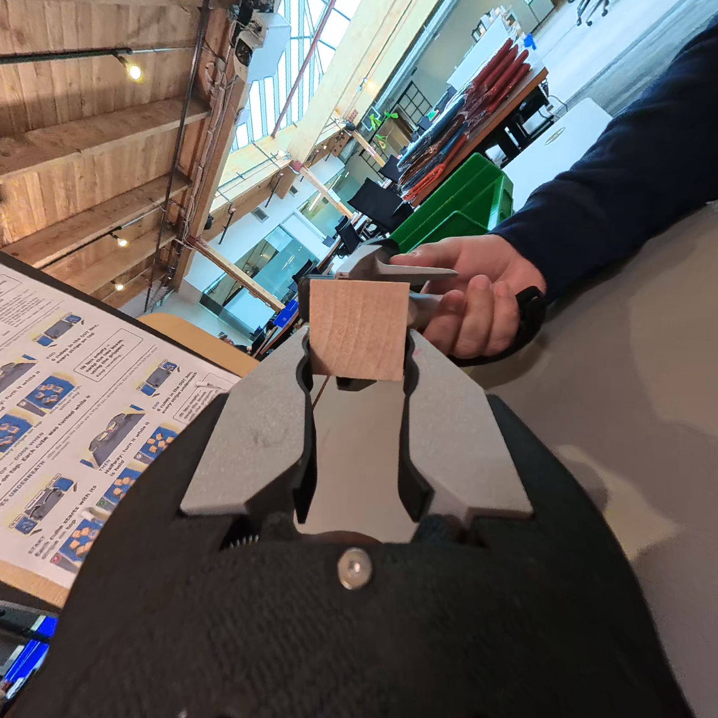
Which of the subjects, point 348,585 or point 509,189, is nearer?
point 348,585

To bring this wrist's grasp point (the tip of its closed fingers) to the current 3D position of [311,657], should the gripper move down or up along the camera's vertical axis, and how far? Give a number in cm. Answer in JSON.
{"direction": "down", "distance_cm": 5.5}

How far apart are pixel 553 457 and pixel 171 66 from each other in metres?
5.219

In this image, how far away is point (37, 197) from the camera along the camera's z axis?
3130mm

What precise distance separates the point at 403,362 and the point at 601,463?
0.139m

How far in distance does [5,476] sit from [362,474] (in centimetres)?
39.0

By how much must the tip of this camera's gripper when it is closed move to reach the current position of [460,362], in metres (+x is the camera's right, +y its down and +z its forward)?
(0.084, 0.017, 0.097)

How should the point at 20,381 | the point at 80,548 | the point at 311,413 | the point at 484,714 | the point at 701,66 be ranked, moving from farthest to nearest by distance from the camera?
the point at 20,381, the point at 80,548, the point at 701,66, the point at 311,413, the point at 484,714

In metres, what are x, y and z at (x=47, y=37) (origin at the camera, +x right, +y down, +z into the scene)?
(-2.374, -2.445, 2.294)

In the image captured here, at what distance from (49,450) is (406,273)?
45.9 centimetres

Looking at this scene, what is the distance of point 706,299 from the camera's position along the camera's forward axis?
17.9 centimetres

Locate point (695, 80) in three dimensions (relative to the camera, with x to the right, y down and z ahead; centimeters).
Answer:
(22.7, -18.8, 20.3)

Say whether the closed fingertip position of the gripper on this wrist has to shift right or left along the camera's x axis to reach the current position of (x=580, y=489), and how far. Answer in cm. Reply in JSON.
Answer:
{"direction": "right", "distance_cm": 4.9}

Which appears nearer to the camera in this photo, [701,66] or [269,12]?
[701,66]

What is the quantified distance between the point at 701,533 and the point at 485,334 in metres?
0.130

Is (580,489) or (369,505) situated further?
(369,505)

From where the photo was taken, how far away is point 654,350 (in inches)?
7.25

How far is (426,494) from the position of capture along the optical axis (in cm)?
6.9

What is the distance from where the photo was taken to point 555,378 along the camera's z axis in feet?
0.739

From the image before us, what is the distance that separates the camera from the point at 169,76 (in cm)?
350.9

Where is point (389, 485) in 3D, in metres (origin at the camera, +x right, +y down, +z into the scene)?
(0.030, 0.123, 0.294)

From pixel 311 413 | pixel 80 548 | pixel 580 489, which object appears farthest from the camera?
pixel 80 548

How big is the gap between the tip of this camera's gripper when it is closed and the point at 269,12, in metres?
4.526

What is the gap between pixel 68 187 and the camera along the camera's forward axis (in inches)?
132.36

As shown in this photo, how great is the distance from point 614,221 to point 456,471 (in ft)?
0.899

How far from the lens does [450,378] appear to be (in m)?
0.100

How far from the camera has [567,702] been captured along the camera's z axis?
0.124 feet
